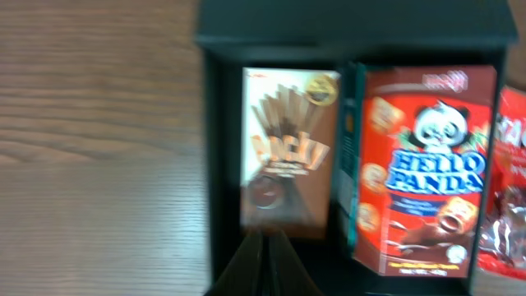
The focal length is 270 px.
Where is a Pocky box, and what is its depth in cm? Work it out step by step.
Location: (289, 95)
Opposite edges: (284, 228), (291, 70)
Apparent size = sqrt((291 - 284)^2 + (228 - 70)^2) = 158 px
Real size: about 13.9 cm
Depth = focal length * real size / apparent size = 270 * 13.9 / 158 = 23.8 cm
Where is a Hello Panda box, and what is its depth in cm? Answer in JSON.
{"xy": [426, 104], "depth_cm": 16.2}
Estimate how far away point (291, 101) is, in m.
0.22
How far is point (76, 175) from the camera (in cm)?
26.5
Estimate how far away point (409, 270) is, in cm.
18.3
